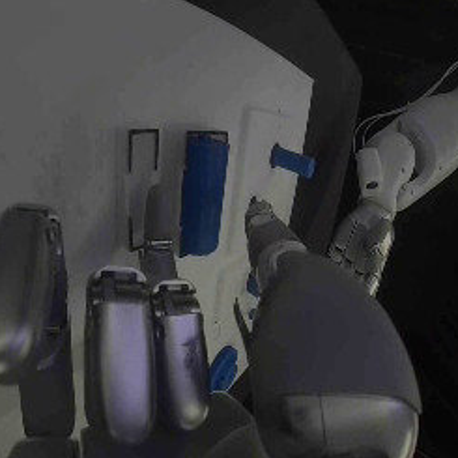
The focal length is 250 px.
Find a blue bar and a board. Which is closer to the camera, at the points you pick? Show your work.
Blue bar: pixel (202, 189), depth ≈ 14.8 cm
Board: pixel (47, 64), depth ≈ 8.5 cm
Depths: 8.5 < 14.8
Closer to the camera: board
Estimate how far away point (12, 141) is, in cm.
8.4
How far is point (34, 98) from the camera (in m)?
0.086
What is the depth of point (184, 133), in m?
0.144
